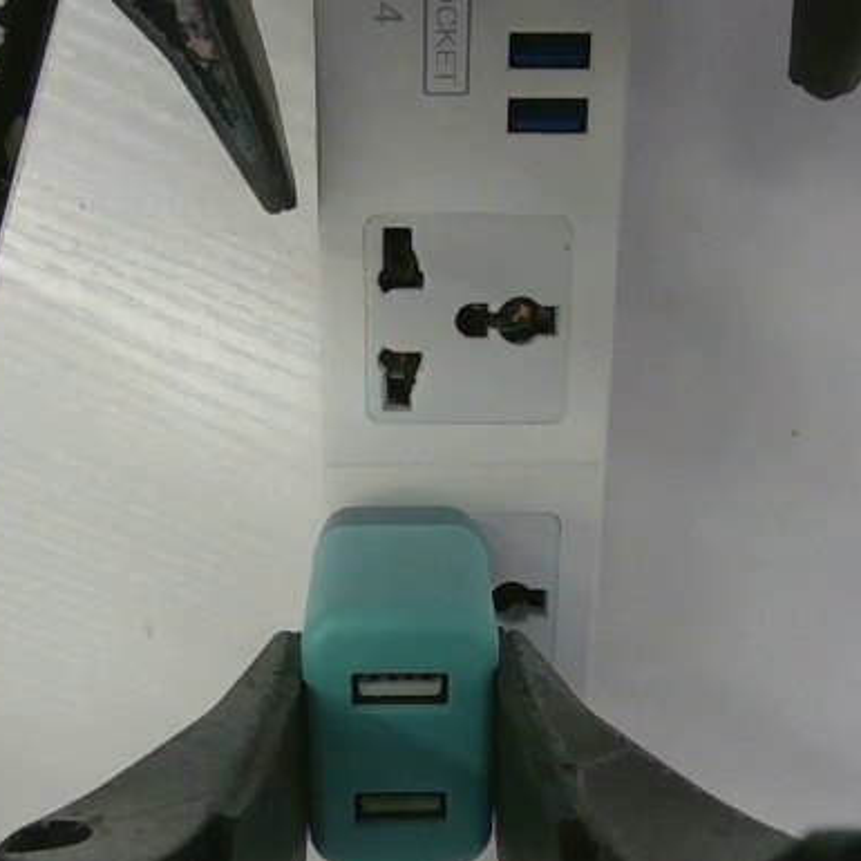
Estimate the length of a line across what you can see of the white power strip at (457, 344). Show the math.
True size ≈ 4.7 cm
Opposite edges: (323, 344), (611, 344)
Size in pixels = 611 − 323 = 288 px
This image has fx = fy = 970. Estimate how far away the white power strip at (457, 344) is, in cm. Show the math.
Distance = focal length × true size / size in pixels = 970 × 4.7 / 288 = 15.8 cm
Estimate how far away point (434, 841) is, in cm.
13.2
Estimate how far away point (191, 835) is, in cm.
7.3
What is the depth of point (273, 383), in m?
0.196
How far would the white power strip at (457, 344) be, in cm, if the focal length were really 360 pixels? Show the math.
Distance = focal length × true size / size in pixels = 360 × 4.7 / 288 = 5.9 cm
